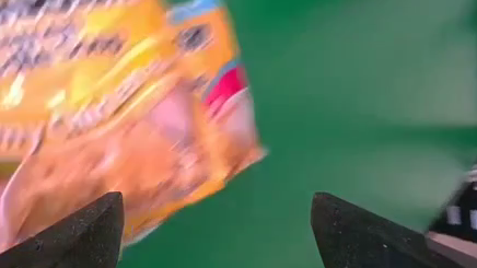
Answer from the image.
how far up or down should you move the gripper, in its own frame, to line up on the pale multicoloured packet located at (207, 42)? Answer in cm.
Shift 4.1 cm up.
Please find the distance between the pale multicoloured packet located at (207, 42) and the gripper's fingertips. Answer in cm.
The gap is 12.8 cm.
